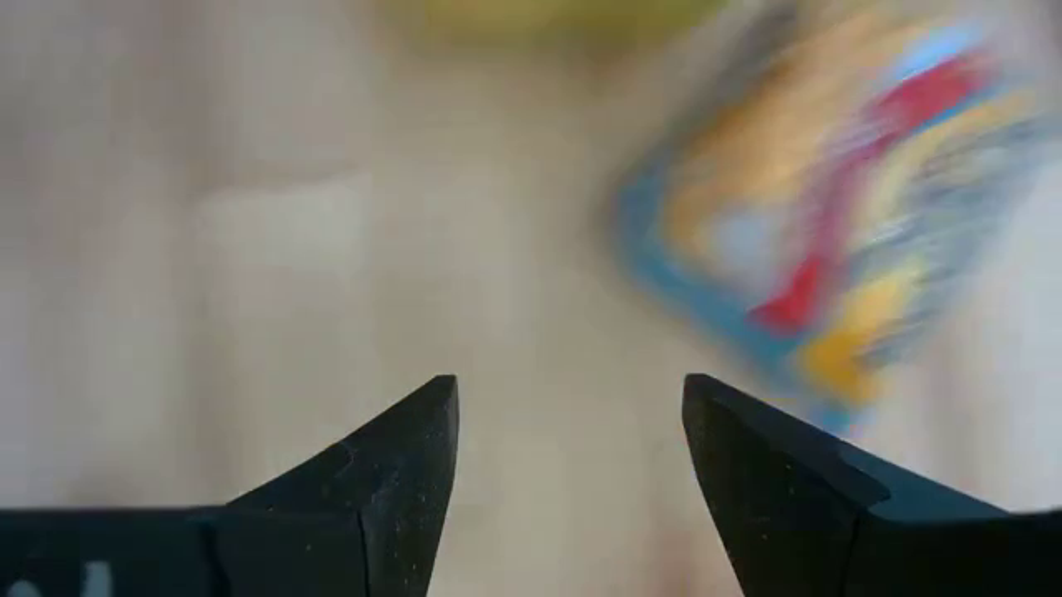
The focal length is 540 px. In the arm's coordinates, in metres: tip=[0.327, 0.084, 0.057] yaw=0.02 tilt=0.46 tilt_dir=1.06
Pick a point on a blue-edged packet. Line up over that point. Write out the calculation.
Blue-edged packet: pixel (815, 216)
Where the gripper would land: (512, 365)
Error right in the image ~ 0.117 m
Error up in the image ~ 0.055 m
Image right, in the arm's axes = (cos(yaw), sin(yaw)) = (cos(0.02), sin(0.02)) = (1.000, 0.020)
Image up, in the arm's axes = (-sin(yaw), cos(yaw)) = (-0.020, 1.000)
Move = error right * image right + error up * image up = 0.117 * (1.000, 0.020) + 0.055 * (-0.020, 1.000) = (0.116, 0.057) m
Goal = tip + move = (0.327, 0.084) + (0.116, 0.057) = (0.443, 0.141) m
Length of the move = sqrt(0.116**2 + 0.057**2) = 0.129 m
Lined up already (within 0.02 m)? 0.129 >= 0.02, so no
